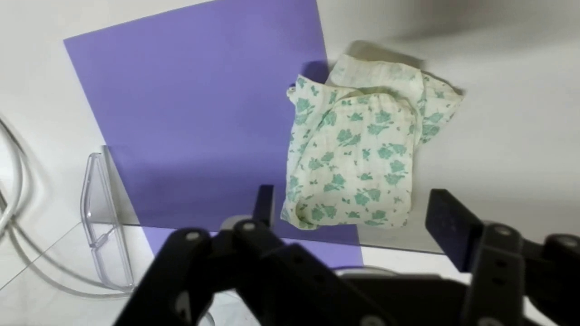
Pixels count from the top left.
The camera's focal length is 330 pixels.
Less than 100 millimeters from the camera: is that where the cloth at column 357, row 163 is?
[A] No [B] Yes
A
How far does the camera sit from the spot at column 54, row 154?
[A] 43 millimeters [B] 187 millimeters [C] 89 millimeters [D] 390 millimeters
D
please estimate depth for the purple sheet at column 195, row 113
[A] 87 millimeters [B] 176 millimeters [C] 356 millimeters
C
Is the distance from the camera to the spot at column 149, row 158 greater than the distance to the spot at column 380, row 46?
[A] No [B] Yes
B
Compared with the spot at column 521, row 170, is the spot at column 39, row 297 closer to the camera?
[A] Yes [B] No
B
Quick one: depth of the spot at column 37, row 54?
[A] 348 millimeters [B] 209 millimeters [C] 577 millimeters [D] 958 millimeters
A
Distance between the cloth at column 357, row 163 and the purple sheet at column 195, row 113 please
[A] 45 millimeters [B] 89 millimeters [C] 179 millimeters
C
